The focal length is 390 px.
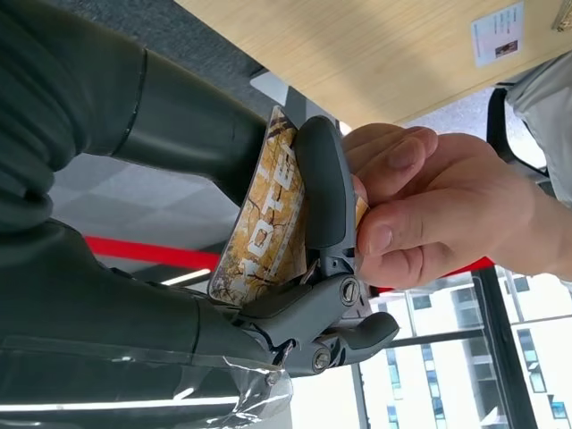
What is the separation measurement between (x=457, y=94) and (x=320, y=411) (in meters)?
3.26

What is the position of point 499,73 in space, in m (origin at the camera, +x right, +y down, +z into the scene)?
(0.280, -0.185, 0.482)

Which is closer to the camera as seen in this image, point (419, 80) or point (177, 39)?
point (419, 80)

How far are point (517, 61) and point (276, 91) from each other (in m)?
1.22

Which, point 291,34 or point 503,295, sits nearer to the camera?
point 291,34

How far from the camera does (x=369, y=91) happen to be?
0.50 metres

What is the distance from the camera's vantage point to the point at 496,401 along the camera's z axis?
9.771 feet

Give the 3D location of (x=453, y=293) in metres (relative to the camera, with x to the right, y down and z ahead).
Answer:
(1.546, 0.729, 3.405)

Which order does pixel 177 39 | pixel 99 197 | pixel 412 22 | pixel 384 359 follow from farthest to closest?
pixel 384 359 > pixel 99 197 > pixel 177 39 > pixel 412 22

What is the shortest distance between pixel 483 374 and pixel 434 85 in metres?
3.35

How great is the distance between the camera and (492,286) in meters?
3.07

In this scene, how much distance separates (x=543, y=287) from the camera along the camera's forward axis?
2.98 meters

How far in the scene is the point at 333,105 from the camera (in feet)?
1.70

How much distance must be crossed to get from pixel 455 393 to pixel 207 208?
8.563 ft

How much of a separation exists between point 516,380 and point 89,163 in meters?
3.27

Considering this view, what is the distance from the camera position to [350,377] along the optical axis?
3.73 m

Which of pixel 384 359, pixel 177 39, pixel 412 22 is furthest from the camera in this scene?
pixel 384 359

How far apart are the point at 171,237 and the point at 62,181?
1.20 metres

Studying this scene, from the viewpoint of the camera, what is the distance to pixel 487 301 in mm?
3044

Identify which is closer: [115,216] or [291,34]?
[291,34]

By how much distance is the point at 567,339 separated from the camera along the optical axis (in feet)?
9.03

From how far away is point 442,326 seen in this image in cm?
337.8

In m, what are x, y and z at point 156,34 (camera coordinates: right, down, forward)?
(-0.429, -0.605, 1.335)
